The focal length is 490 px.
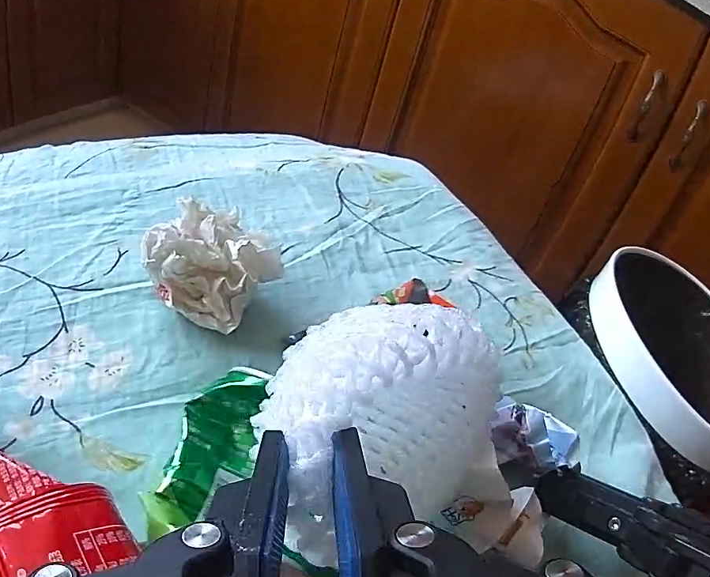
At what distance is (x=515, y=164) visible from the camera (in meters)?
0.711

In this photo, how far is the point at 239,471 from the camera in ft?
0.519

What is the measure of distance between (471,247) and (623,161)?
0.422 metres

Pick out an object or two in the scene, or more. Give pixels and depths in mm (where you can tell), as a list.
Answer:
- teal floral tablecloth (28, 275): 225 mm
- crumpled paper ball (209, 267): 219 mm
- white foam net (383, 386)
- red snack bag (12, 512): 96 mm
- green wrapper (209, 449): 157 mm

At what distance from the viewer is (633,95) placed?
1.792 ft

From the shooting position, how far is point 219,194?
321 mm

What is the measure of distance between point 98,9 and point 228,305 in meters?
1.342

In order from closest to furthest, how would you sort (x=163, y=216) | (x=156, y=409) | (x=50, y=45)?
(x=156, y=409) → (x=163, y=216) → (x=50, y=45)

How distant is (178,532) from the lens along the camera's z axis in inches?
2.79

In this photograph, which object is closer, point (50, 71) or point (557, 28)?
point (557, 28)

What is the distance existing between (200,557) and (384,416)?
0.064m

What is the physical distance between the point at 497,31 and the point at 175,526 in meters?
0.727

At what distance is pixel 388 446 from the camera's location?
4.72 inches

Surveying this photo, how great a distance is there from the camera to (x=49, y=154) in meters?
0.398

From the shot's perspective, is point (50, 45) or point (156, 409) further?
point (50, 45)

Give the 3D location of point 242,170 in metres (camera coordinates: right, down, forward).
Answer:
(-0.082, -0.089, 0.350)

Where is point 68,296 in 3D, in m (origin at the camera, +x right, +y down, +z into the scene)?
(-0.148, 0.003, 0.222)

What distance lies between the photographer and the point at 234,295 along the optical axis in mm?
224
